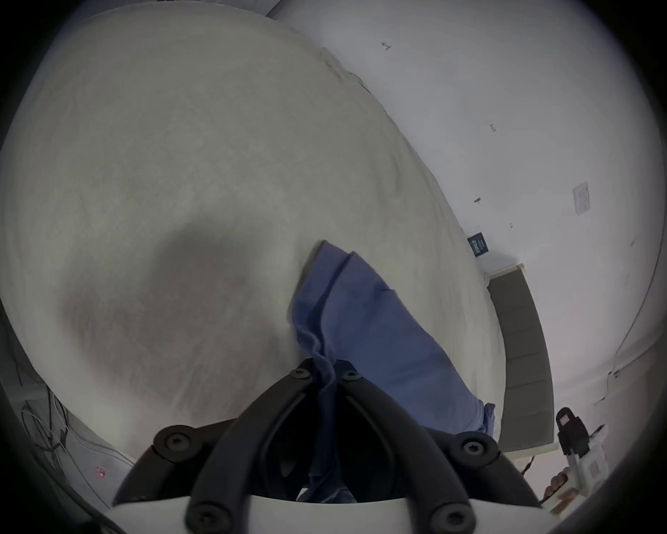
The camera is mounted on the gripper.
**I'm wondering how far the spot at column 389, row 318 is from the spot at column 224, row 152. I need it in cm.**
Estimated: 17.6 cm.

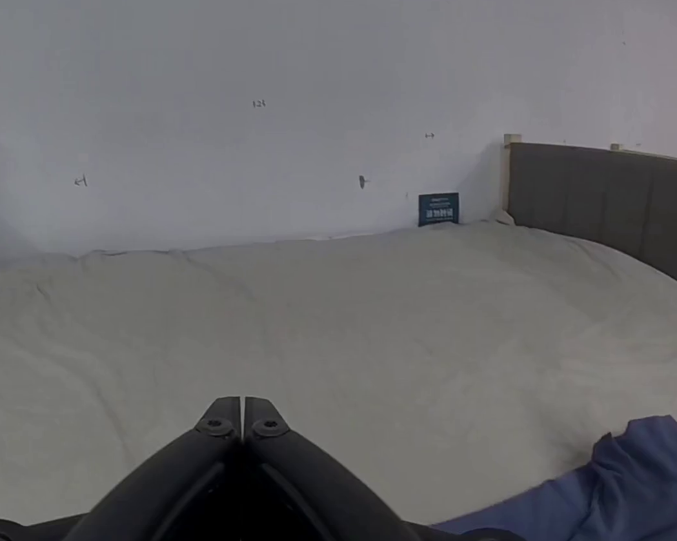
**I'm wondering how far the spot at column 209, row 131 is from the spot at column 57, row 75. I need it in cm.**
Estimated: 59.3 cm.

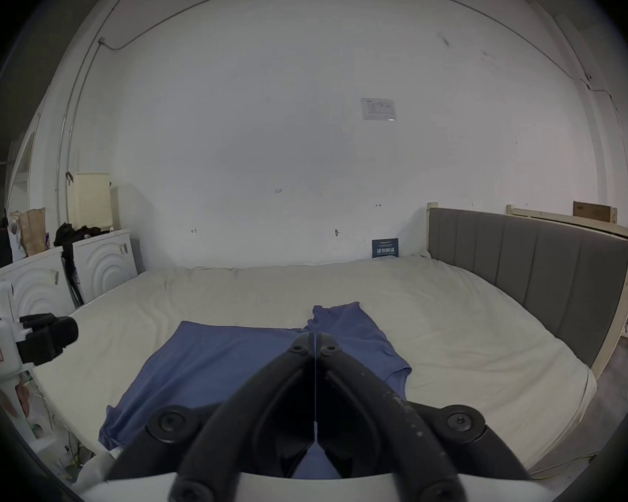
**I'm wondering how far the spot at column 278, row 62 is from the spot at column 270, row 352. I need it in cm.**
Estimated: 163.4 cm.

